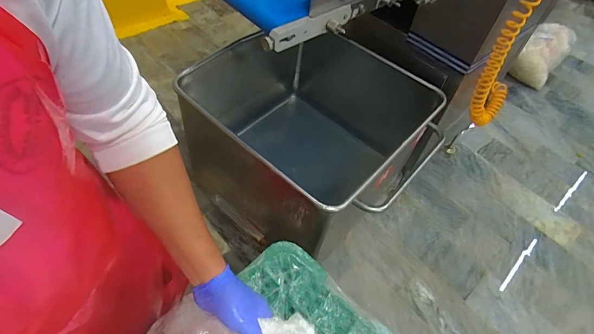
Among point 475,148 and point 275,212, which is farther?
point 475,148

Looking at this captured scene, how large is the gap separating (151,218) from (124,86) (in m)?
0.179

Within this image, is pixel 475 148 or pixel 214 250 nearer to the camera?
pixel 214 250

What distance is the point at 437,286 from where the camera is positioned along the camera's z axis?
1.427 metres

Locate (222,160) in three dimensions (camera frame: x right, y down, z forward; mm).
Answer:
(-268, -22, 1239)

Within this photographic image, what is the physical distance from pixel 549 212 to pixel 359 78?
3.751ft

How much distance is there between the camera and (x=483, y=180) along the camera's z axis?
178.2 centimetres

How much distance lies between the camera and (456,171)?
1806 mm

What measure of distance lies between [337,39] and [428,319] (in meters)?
1.143

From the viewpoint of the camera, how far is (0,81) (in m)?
0.211

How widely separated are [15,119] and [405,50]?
4.010 ft

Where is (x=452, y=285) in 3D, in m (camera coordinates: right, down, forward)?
(0.646, 0.491, 1.427)

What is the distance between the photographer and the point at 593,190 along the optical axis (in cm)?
170.6

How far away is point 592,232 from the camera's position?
62.45 inches

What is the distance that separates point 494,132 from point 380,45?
1.165 m

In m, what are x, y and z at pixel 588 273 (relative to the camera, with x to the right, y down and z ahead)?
(1.252, 0.455, 1.477)

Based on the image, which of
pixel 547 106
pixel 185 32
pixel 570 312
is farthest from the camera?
pixel 185 32

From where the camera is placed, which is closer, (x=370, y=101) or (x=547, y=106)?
(x=370, y=101)

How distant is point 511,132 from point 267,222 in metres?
1.674

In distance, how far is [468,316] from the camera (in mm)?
1352

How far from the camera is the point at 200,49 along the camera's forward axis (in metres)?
2.311

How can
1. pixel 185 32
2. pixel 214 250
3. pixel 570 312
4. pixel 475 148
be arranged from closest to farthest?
pixel 214 250 < pixel 570 312 < pixel 475 148 < pixel 185 32

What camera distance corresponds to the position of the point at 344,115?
149.7 cm
